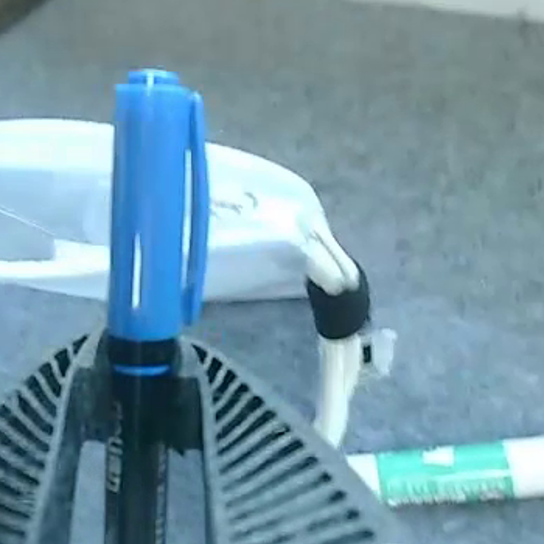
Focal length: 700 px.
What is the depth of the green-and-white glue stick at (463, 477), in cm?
24.6
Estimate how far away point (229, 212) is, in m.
0.20
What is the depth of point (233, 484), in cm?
9.3
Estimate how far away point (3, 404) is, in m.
0.11
